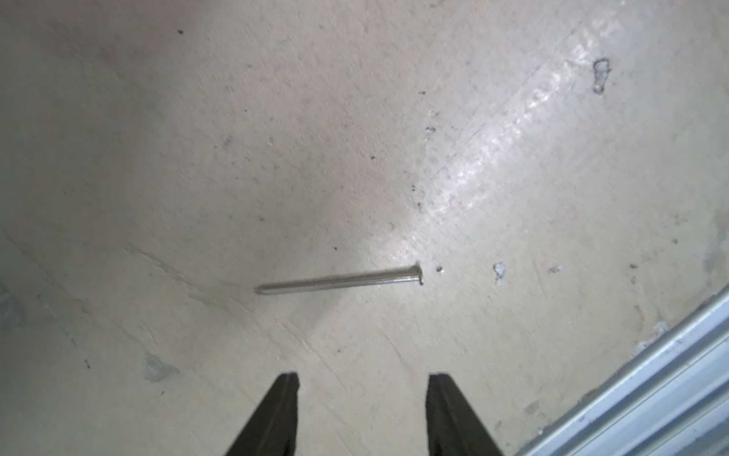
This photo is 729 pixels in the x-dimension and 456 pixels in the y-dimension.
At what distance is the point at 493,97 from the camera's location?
4.62 inches

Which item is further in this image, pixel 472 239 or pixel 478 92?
pixel 472 239

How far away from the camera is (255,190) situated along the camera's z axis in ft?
0.435

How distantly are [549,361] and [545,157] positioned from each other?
3.68 inches

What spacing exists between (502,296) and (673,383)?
0.098 m

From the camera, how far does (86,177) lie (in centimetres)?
13.2

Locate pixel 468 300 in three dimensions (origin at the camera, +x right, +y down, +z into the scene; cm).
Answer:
(4.6, 2.9, 15.0)

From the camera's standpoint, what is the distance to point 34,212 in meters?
0.138

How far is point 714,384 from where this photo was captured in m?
0.163

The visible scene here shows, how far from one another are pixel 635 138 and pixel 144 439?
0.263 m

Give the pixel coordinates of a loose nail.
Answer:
[338,281]

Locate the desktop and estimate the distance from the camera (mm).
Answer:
(370,91), 117 mm

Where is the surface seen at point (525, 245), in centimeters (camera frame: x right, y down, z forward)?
(6.7, 0.6, 13.9)

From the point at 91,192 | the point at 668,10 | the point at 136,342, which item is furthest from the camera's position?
the point at 136,342

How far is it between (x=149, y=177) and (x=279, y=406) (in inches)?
3.91

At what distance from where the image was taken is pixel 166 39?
4.42 inches

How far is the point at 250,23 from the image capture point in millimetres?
110

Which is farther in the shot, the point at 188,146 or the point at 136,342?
the point at 136,342

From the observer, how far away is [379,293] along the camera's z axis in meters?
0.149
